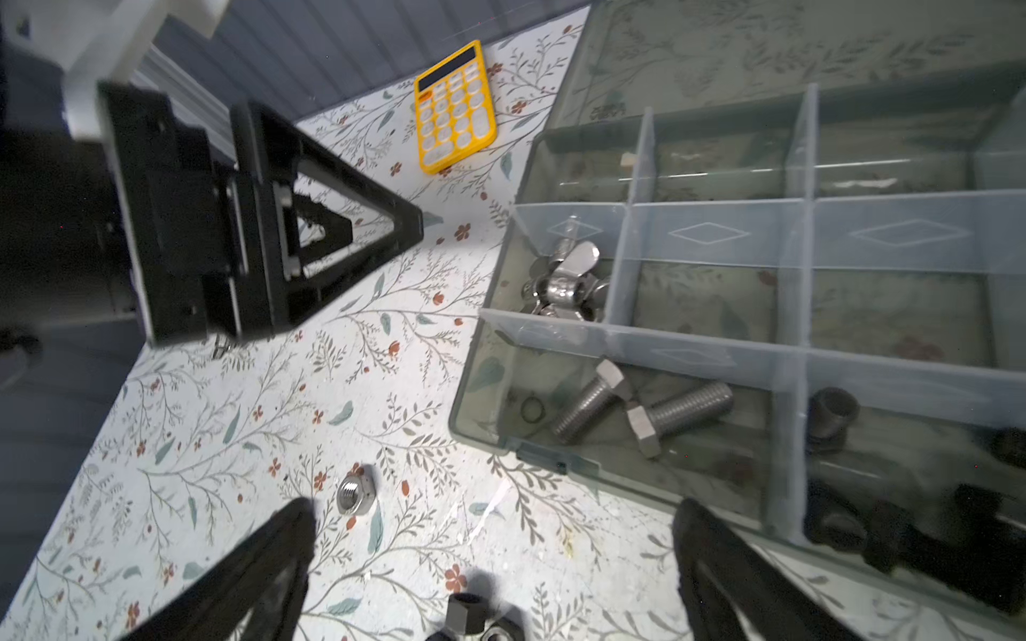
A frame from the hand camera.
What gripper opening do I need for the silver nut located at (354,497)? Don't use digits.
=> one inch
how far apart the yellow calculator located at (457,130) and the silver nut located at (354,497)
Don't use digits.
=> twelve inches
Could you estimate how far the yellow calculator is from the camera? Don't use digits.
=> fourteen inches
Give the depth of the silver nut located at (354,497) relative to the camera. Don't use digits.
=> ten inches
